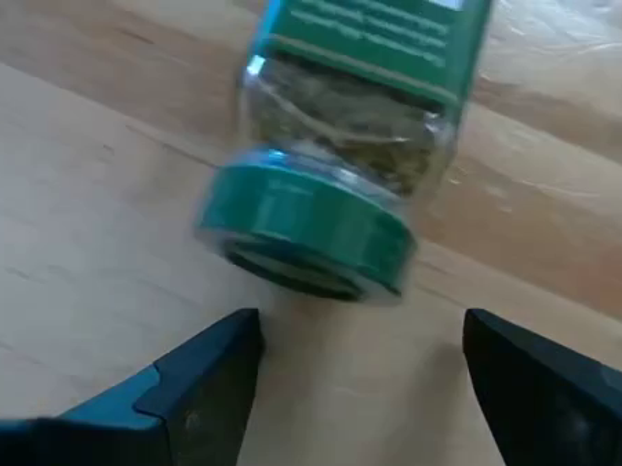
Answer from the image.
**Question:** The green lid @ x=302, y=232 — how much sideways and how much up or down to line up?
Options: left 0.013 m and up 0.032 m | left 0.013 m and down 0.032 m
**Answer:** left 0.013 m and up 0.032 m

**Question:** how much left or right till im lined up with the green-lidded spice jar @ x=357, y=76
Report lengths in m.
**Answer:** Left 0.004 m

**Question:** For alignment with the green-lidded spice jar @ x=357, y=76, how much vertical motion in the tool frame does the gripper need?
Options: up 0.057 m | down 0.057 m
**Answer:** up 0.057 m

